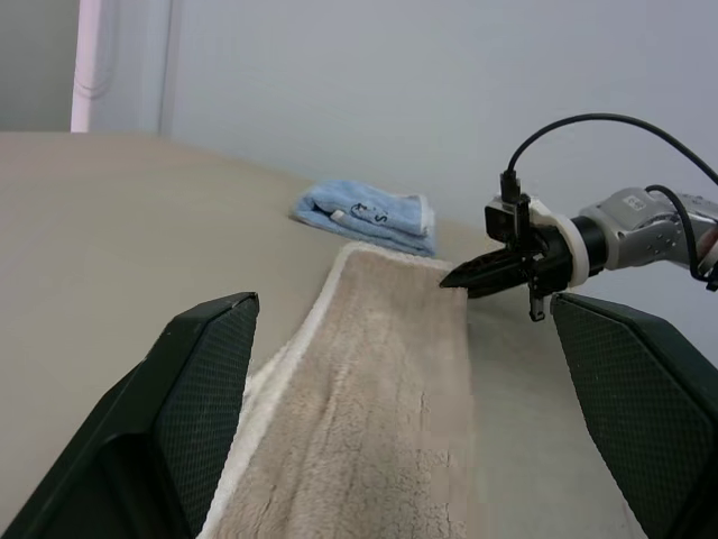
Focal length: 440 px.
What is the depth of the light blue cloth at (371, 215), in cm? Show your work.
Physical span ≈ 15.3 cm
Opposite edges: (298, 200), (434, 228)
Span in pixels = √((434 − 298)² + (228 − 200)²) = 139 px
Distance = focal length × physical span ÷ span in pixels = 440 × 15.3 ÷ 139 = 48.4 cm
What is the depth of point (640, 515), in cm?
7.1
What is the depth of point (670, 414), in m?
0.065
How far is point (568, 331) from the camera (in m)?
0.099
